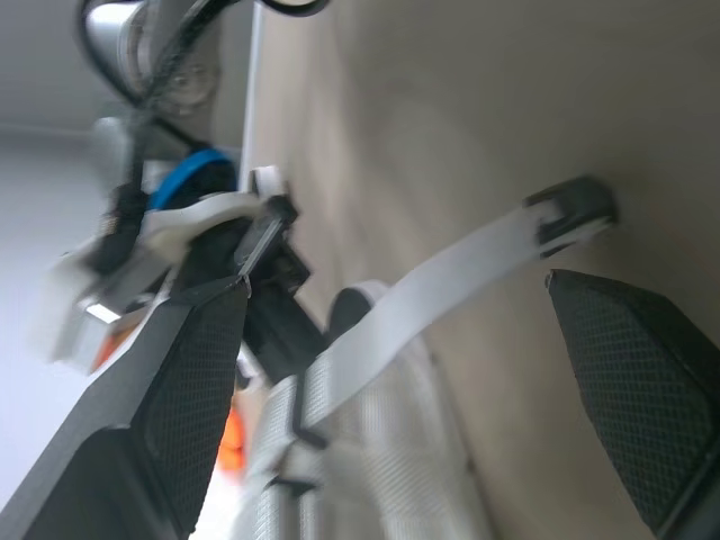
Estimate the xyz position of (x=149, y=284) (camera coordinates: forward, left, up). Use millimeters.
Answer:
(166, 80, -5)

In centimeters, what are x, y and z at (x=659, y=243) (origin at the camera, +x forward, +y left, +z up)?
(9.3, -6.3, 0.6)

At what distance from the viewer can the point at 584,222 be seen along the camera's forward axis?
10.1cm

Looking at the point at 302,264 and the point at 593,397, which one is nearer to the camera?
the point at 593,397

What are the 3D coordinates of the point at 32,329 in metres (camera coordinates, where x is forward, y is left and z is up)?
(0.152, 0.115, -0.020)

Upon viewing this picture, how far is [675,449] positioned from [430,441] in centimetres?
11.0

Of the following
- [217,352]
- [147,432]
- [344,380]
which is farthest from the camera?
[344,380]

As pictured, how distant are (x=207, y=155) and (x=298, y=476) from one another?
0.166 metres

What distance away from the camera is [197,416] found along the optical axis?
0.070m

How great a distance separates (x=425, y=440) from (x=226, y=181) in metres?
0.165

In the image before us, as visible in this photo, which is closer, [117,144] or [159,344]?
[159,344]

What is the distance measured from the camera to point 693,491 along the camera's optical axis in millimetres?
61

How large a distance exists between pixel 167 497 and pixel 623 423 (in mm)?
73

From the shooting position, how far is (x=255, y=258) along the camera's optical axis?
0.187 m

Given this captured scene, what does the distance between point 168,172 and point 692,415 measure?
0.776 feet

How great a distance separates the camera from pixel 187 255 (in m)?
0.183

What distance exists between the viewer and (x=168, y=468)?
6.2 centimetres

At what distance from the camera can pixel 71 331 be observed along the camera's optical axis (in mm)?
154

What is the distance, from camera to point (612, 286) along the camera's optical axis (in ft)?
0.270

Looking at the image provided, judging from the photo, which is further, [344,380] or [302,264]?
[302,264]

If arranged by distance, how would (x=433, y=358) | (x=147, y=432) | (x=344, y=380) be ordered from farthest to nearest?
(x=433, y=358), (x=344, y=380), (x=147, y=432)

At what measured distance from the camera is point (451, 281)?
0.341 ft

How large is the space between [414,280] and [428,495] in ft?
0.268
